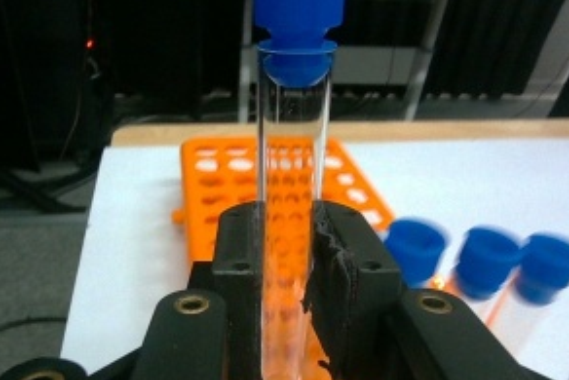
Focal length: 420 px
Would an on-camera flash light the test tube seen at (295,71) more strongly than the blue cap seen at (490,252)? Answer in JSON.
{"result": "yes"}
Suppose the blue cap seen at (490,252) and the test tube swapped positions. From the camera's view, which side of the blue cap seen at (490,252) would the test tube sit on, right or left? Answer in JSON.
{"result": "right"}
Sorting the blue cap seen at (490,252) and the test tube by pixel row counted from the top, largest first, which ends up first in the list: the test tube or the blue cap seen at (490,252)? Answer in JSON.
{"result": "the blue cap"}
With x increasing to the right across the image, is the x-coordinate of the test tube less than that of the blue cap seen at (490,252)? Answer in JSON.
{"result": "yes"}
